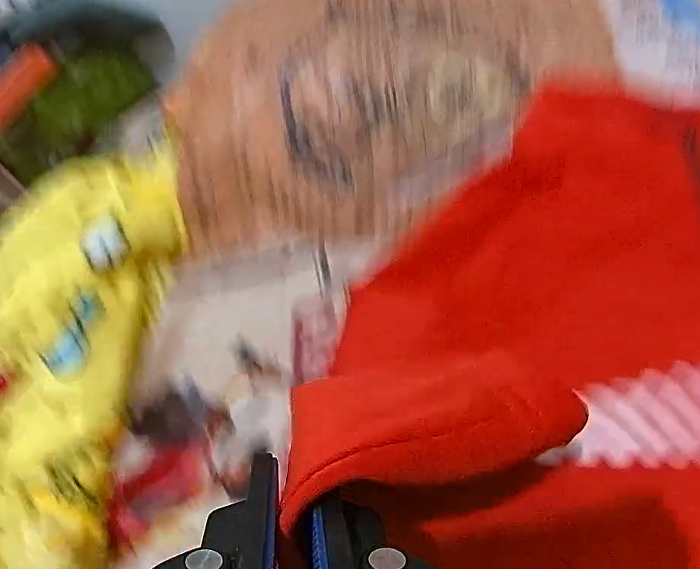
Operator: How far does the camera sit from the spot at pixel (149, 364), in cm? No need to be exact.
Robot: About 38 cm
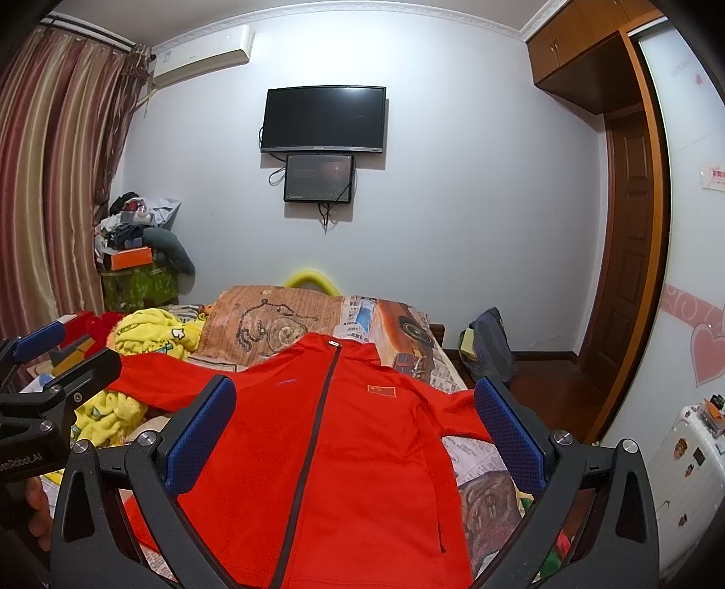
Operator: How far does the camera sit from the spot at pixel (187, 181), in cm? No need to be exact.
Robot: About 155 cm
